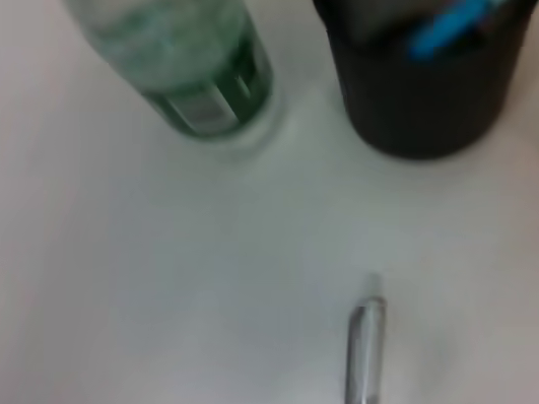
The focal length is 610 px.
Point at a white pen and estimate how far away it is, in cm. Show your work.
Pixel: (360, 397)
Edge pixels: (346, 376), (380, 378)
Size in pixels = sqrt((380 - 346)^2 + (378 - 376)^2) = 34 px
Physical size: about 1.5 cm
Depth = focal length * physical size / size in pixels = 610 * 1.5 / 34 = 26.9 cm
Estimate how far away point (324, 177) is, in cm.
30.7
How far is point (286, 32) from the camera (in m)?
0.33
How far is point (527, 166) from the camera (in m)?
0.29
